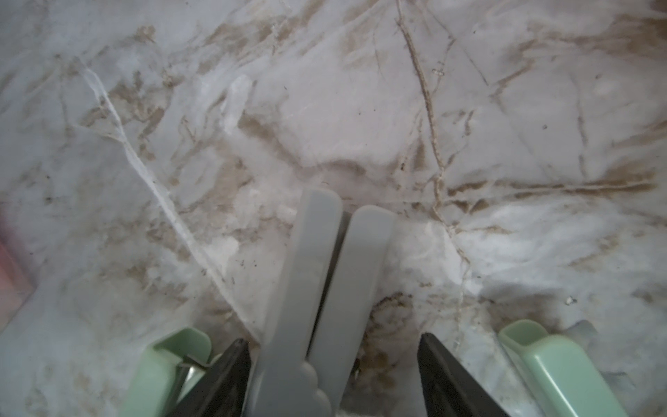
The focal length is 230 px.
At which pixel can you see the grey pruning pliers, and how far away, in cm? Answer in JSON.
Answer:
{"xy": [299, 285], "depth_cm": 8.4}

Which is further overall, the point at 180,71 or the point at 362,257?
the point at 180,71

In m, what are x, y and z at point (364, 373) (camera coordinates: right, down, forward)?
(0.015, 0.064, 0.103)

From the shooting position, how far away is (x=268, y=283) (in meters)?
0.112

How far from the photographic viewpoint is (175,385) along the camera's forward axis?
0.089m

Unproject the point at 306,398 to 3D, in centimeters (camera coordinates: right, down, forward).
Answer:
(-0.8, 5.9, 8.1)

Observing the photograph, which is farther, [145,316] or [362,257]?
[145,316]

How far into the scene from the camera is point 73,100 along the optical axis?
0.136 metres

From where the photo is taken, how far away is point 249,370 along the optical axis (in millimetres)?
95

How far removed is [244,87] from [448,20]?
10.4cm

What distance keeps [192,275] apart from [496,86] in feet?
0.545

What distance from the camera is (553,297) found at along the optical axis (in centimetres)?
9.5

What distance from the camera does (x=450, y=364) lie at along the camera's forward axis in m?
0.075

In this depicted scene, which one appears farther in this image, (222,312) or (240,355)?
(222,312)

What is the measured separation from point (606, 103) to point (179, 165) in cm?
19.8

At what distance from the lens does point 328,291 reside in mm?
87

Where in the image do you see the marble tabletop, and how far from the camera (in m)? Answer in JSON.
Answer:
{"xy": [505, 109], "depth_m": 0.103}

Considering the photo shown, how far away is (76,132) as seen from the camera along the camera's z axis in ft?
0.440

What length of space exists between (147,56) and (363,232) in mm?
152
